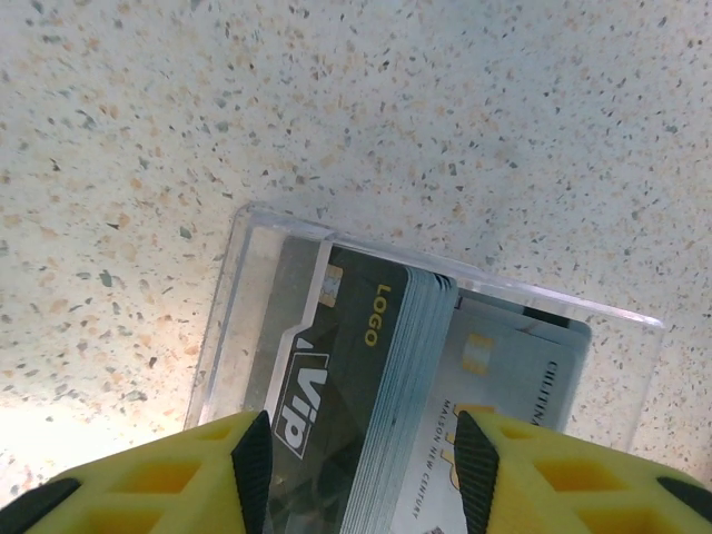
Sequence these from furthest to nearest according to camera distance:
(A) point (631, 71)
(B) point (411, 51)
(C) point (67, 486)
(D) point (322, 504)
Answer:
1. (A) point (631, 71)
2. (B) point (411, 51)
3. (D) point (322, 504)
4. (C) point (67, 486)

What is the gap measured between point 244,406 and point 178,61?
4.40 inches

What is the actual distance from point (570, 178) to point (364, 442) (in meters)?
0.149

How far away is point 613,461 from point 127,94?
0.146 meters

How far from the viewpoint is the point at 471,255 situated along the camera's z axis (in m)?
0.173

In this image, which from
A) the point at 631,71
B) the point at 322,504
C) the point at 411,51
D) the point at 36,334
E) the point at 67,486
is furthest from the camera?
the point at 631,71

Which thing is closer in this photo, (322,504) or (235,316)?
(322,504)

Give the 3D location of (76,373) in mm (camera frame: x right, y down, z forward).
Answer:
(-85, 31, 131)

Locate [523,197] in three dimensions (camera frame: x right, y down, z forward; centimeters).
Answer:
(6.8, -3.0, 17.8)

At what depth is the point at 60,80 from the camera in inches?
4.70

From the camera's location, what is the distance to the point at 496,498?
0.069 m

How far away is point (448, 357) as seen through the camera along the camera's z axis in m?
0.108

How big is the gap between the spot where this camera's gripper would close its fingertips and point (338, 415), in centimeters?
1.0

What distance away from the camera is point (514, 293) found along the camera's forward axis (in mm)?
183

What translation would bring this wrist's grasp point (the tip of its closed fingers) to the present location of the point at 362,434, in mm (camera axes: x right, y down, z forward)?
(0, 1, 3)

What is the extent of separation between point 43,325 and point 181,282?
4.0 centimetres

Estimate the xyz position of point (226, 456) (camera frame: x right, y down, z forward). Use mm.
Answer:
(-21, 30, 70)

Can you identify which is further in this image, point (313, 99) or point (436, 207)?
point (436, 207)

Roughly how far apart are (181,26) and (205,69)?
1.3 cm

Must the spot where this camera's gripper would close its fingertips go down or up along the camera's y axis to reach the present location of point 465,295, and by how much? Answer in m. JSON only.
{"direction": "up", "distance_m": 0.029}

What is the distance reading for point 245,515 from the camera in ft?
0.249

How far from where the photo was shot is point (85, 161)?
0.407 ft

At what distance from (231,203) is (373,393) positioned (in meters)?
0.079

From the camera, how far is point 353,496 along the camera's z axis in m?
0.098

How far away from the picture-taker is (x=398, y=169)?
158 millimetres

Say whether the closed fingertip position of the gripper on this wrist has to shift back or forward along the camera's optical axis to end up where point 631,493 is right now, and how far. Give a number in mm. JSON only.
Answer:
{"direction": "back", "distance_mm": 34}

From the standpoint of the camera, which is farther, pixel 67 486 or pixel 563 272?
pixel 563 272
